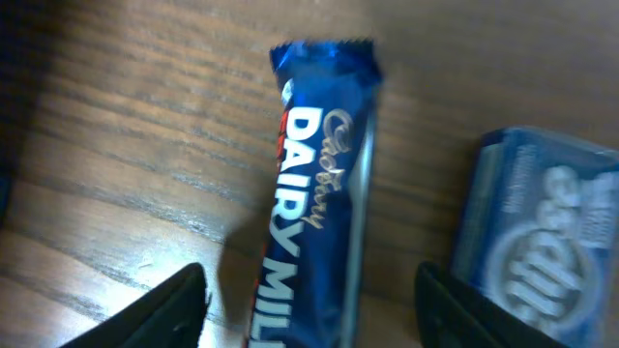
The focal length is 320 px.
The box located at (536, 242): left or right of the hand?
The answer is right.

